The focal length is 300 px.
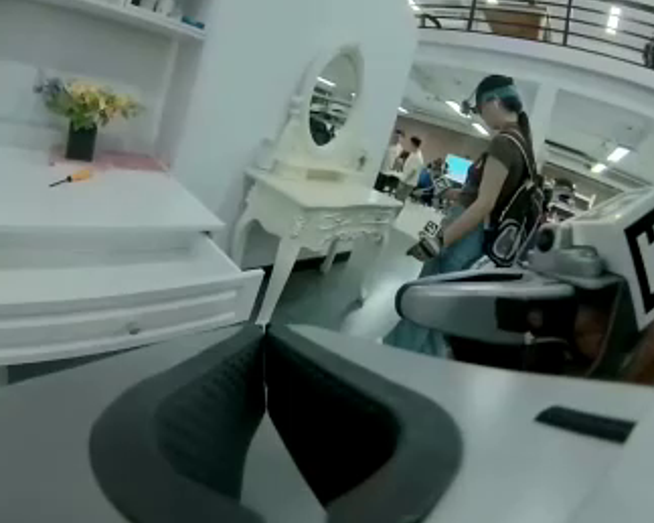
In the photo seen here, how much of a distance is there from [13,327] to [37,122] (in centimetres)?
83.9

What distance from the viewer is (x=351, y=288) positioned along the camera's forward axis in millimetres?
2478

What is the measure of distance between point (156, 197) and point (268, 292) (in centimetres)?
82.4

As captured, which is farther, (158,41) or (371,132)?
(371,132)

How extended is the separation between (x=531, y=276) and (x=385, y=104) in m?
2.35

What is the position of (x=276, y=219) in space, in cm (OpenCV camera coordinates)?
(-23.9, -19.4, 144.0)

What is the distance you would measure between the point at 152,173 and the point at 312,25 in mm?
1167

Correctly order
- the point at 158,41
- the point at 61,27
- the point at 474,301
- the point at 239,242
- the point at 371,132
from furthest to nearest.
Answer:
the point at 371,132 → the point at 239,242 → the point at 158,41 → the point at 61,27 → the point at 474,301

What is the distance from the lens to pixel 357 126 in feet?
6.49

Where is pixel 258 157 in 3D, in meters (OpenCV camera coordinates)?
(-0.353, -0.541, 1.500)

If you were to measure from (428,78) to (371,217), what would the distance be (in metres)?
3.90

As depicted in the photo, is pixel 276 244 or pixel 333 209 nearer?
pixel 333 209

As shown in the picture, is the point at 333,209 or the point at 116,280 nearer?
the point at 116,280

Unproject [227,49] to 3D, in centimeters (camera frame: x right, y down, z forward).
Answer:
(-40.5, -89.9, 104.9)

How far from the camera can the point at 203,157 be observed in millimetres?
1267

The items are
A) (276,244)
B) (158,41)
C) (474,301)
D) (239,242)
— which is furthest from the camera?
(276,244)

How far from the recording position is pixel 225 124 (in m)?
1.26

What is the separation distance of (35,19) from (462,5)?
5077 millimetres

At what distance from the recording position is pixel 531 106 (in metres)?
3.41

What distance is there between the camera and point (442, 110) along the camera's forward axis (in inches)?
183.52

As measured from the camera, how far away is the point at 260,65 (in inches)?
48.03

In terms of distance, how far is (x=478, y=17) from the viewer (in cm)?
345.3

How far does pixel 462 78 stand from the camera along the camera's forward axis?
4.08 m
